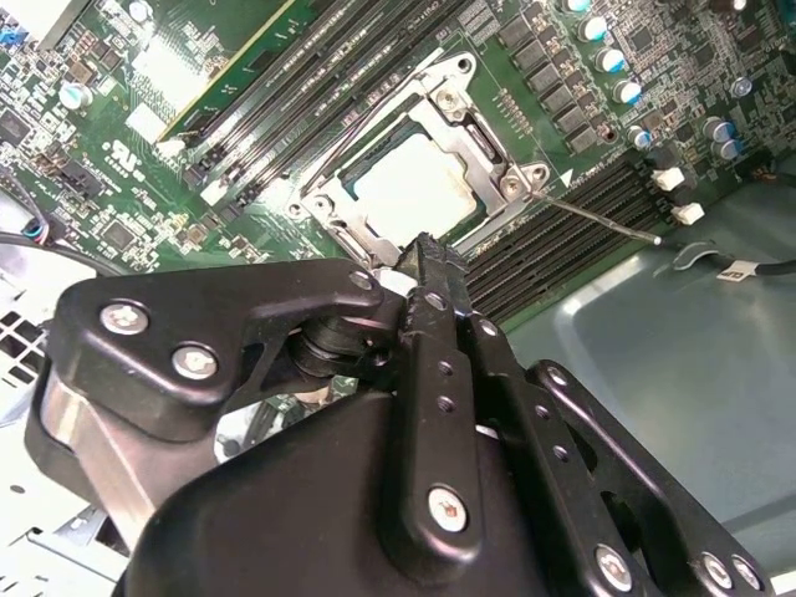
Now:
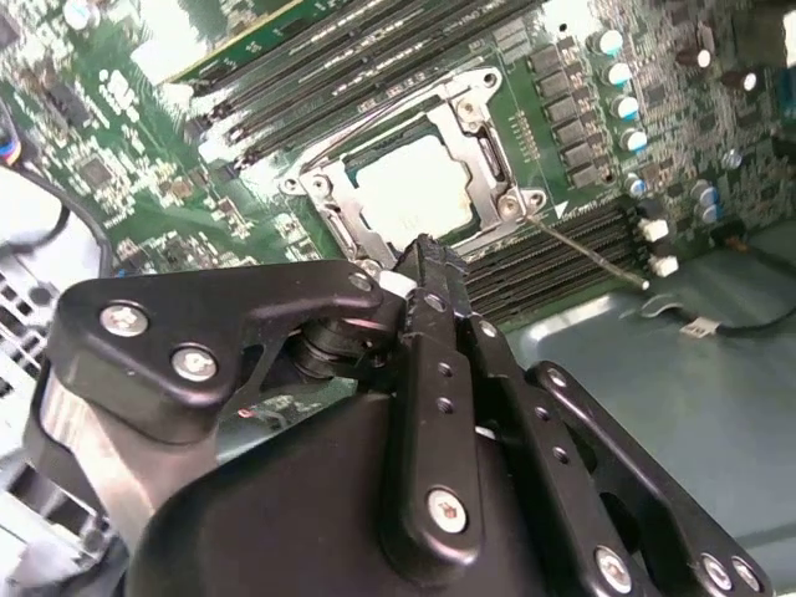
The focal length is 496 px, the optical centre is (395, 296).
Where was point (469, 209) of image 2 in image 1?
[472, 197]
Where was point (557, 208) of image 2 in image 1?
[563, 177]
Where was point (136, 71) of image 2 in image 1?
[133, 136]
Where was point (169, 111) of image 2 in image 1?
[170, 165]
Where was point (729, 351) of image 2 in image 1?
[774, 291]
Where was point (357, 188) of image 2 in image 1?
[357, 200]
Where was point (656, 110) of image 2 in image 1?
[645, 55]
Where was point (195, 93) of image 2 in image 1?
[187, 145]
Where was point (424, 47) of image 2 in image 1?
[392, 49]
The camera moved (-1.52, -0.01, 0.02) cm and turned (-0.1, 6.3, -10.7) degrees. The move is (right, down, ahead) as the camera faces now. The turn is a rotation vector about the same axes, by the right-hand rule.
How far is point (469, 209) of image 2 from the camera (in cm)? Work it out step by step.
In image 1: (472, 197)
Lens distortion: small
Without the rotation = (472, 197) rotated by (0.1, -6.3, 10.7) degrees = (434, 208)
Shift in x = 434 - 469 = -35 px
Pixels from centre = 434 - 395 = 39 px
Depth = (focal length × move right - pixels from centre × move ahead) / shift = (496 × (-1.52) - 39 × 0.02) / (-35) = (-753.92 - 0.78) / (-35) = -754.7 / (-35) = 21.6 cm
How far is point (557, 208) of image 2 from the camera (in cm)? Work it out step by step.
In image 1: (563, 177)
Lens distortion: small
Without the rotation = (563, 177) rotated by (0.1, -6.3, 10.7) degrees = (523, 207)
Shift in x = 523 - 557 = -34 px
Pixels from centre = 523 - 395 = 128 px
Depth = (focal length × move right - pixels from centre × move ahead) / shift = (496 × (-1.52) - 128 × 0.02) / (-34) = (-753.92 - 2.56) / (-34) = -756.48 / (-34) = 22.2 cm
